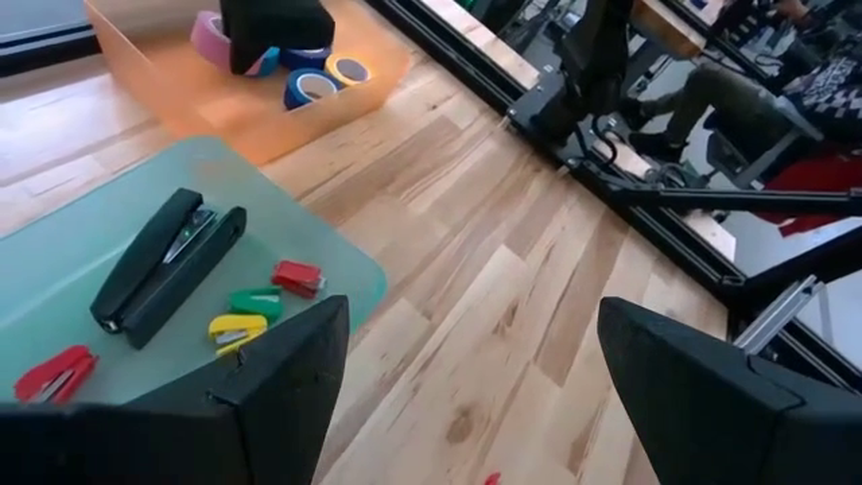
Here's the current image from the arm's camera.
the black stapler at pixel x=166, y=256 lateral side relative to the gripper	Left.
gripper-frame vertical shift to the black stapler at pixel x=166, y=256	6 centimetres down.
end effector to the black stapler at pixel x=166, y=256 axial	19 centimetres.
